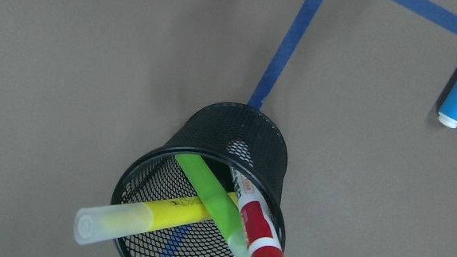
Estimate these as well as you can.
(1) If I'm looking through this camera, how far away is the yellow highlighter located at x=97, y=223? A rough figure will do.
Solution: 0.16 metres
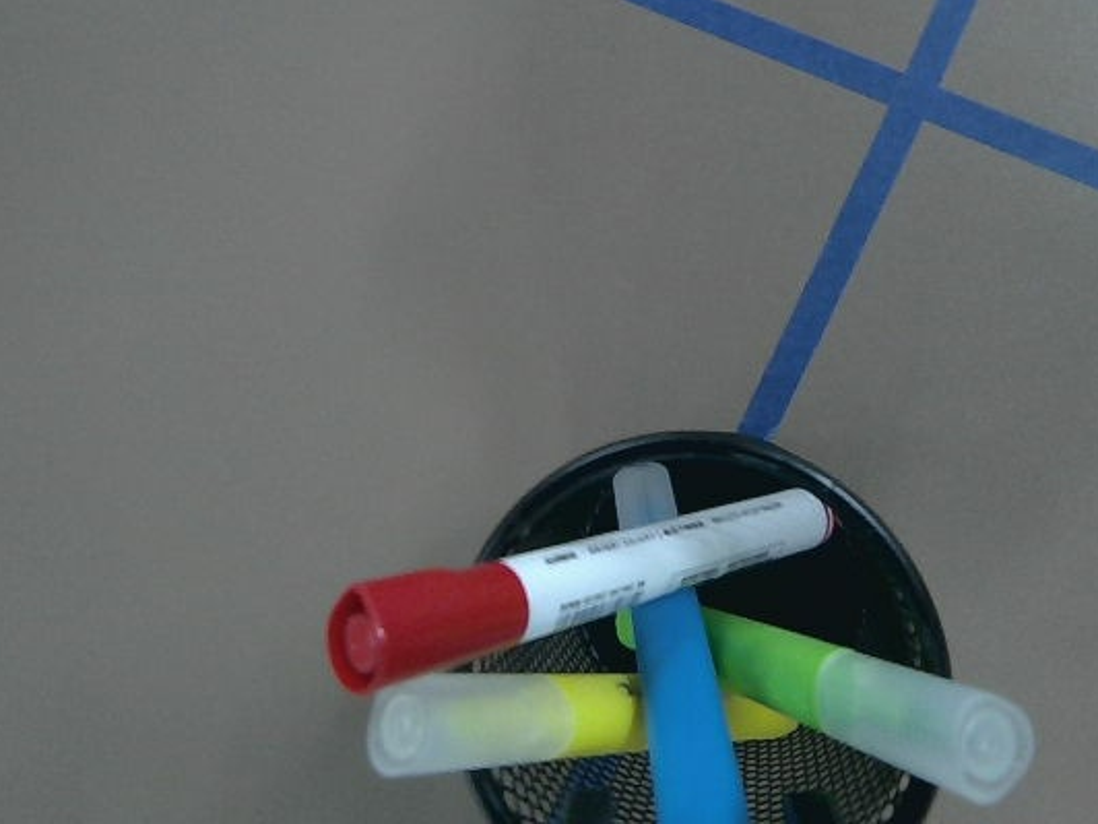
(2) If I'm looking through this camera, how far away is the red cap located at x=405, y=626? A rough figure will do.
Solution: 0.12 metres
